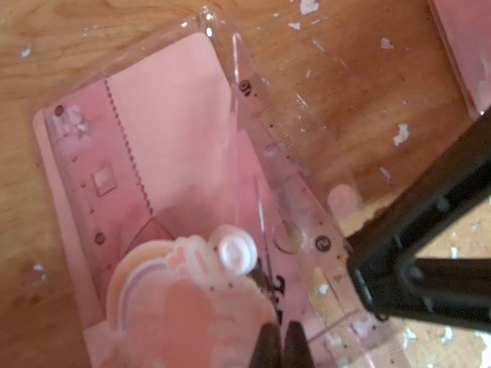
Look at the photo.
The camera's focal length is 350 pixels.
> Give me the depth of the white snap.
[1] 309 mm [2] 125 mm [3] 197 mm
2
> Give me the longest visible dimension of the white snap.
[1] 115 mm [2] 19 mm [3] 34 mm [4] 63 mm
2
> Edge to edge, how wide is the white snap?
13 mm
